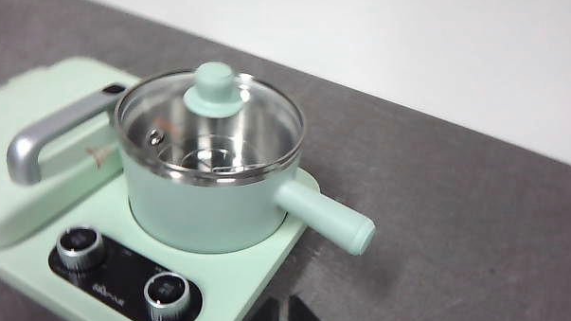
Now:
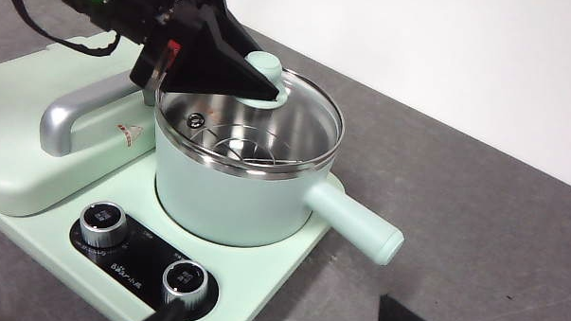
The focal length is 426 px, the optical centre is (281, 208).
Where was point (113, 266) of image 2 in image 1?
[94, 287]
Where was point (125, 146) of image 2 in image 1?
[95, 169]
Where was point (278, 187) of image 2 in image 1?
[248, 191]
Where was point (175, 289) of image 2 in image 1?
[158, 301]
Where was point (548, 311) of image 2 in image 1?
[531, 279]
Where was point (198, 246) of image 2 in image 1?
[177, 257]
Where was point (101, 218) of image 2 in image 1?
[77, 241]
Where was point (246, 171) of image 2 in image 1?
[215, 180]
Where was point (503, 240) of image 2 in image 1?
[480, 215]
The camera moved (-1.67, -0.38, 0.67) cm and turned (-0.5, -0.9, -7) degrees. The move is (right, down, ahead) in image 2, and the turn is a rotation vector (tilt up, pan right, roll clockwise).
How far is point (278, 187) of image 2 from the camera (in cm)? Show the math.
In image 1: (248, 191)
Lens distortion: small
Without the rotation = (248, 191) rotated by (0.5, 0.9, 7) degrees = (257, 184)
Disparity in x = 257 - 278 = -21 px
Pixels from centre = 257 - 281 = -24 px
Depth = (focal length * move right - pixels from centre * move ahead) / disparity = (426 * (-1.67) - (-24) * 0.67) / (-21) = (-711.42 - (-16.08)) / (-21) = -695.34 / (-21) = 33.1 cm
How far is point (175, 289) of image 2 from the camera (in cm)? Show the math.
In image 1: (158, 301)
Lens distortion: small
Without the rotation = (158, 301) rotated by (0.5, 0.9, 7) degrees = (155, 282)
Disparity in x = 155 - 175 = -20 px
Pixels from centre = 155 - 281 = -126 px
Depth = (focal length * move right - pixels from centre * move ahead) / disparity = (426 * (-1.67) - (-126) * 0.67) / (-20) = (-711.42 - (-84.42)) / (-20) = -627 / (-20) = 31.4 cm
